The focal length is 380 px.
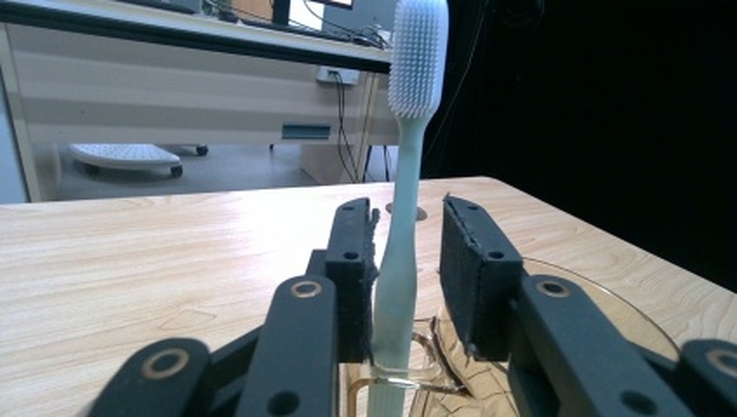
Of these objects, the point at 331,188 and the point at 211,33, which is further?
the point at 211,33

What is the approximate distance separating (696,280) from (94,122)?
144.8 cm

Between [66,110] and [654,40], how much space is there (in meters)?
1.64

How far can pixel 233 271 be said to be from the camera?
0.909 feet

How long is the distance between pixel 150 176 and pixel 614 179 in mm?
1817

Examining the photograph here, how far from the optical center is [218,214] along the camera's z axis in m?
0.35

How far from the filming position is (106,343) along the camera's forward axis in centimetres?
20.1

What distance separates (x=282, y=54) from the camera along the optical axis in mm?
1064

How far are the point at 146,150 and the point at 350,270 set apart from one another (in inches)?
77.48

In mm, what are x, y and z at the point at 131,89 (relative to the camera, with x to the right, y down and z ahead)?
(-729, -366, 1148)

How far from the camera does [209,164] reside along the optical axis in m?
1.96

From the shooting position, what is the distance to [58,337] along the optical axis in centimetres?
19.9

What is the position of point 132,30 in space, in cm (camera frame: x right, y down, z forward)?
(-54.8, -41.5, 86.9)

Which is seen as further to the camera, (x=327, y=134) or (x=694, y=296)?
(x=327, y=134)

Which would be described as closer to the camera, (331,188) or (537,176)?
(331,188)

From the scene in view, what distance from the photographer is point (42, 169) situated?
120.8 cm

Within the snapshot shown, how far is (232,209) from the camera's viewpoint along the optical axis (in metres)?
0.36
